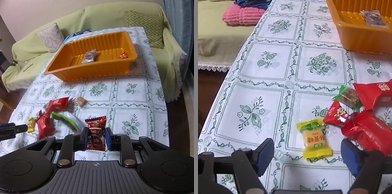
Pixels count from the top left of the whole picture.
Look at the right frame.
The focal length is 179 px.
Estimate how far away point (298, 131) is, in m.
0.210
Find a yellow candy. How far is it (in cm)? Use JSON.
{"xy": [314, 138], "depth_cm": 19.2}
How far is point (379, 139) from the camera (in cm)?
17.6
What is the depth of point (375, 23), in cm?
33.1
